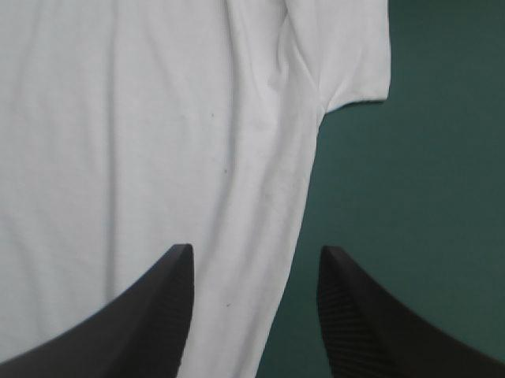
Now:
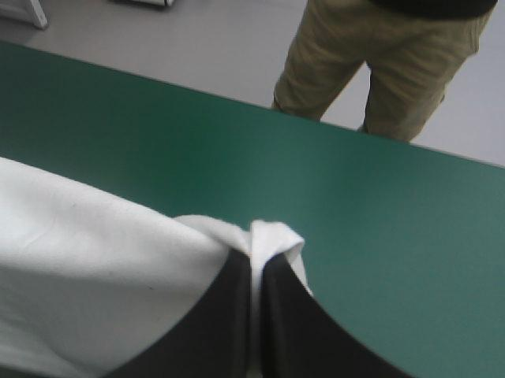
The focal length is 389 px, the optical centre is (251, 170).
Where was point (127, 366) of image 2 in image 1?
on the gripper
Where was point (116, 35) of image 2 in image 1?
out of view
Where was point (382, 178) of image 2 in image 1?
out of view
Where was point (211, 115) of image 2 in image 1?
out of view
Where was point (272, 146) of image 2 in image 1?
out of view
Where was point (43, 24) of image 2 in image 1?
out of view
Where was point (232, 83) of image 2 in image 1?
out of view
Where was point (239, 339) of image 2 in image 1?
on the gripper
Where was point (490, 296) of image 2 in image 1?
out of view
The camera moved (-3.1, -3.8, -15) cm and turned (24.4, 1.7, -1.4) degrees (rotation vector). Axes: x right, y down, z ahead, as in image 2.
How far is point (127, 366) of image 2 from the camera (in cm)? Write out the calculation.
Match in image 1: it moves with the camera, so can't triangulate
Depth ≈ 6.1 cm
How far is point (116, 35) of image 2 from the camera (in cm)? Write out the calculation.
Match in image 1: out of view, so can't triangulate
Depth ≈ 183.0 cm
